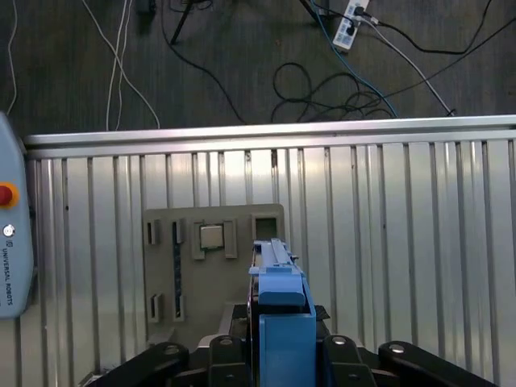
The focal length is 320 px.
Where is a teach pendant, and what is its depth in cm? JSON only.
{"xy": [13, 241], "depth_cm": 44.4}
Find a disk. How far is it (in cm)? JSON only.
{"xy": [285, 318], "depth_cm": 12.1}
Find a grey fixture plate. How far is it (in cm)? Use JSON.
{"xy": [214, 266], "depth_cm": 47.1}
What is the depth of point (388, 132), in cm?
48.5
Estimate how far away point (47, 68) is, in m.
1.342
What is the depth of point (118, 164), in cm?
48.3
